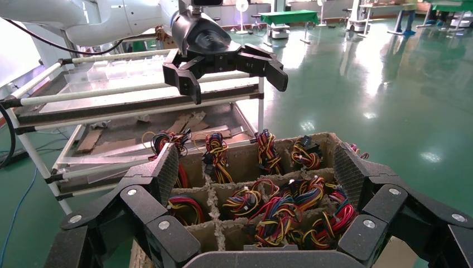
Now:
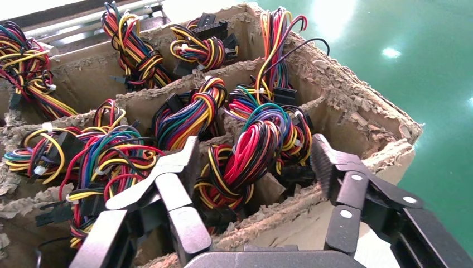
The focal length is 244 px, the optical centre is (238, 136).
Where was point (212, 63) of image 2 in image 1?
[312, 167]
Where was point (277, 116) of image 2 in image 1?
hidden
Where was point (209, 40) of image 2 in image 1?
[312, 154]
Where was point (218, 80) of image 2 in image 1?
[322, 179]
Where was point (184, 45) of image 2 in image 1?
[300, 156]
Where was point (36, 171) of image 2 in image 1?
[245, 207]
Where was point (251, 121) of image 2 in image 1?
[345, 203]
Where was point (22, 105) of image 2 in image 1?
[211, 172]
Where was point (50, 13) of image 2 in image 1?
[173, 100]
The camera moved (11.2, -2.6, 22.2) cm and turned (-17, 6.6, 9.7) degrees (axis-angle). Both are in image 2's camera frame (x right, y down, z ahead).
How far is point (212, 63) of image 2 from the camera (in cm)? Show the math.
Match in image 1: (312, 167)
Lens distortion: small
With the camera's turn undone = (312, 167) rotated by (17, -6.6, -9.7) degrees = (281, 84)
Shift in x = 281 - 212 = 69 px
Pixels from centre = 281 - 238 = 43 px
Depth = (focal length * move right - pixels from centre * move ahead) / shift = (244 * 11.2 - 43 * 22.2) / 69 = (2732.8 - 954.6) / 69 = 1778.2 / 69 = 25.8 cm
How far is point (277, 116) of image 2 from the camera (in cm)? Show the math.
Match in image 1: hidden, so can't triangulate
Estimated depth: about 16.8 cm
